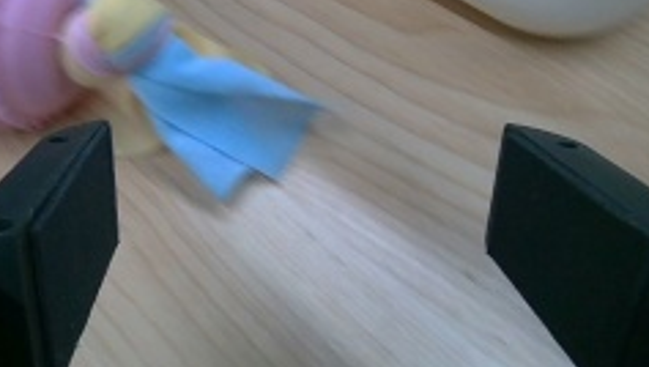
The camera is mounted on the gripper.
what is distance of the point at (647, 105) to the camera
18.7 cm.

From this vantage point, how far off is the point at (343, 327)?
14.6 cm.

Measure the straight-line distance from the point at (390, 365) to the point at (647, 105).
11.3 cm.

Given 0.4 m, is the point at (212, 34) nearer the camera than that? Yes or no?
Yes.

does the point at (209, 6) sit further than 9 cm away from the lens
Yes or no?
Yes.

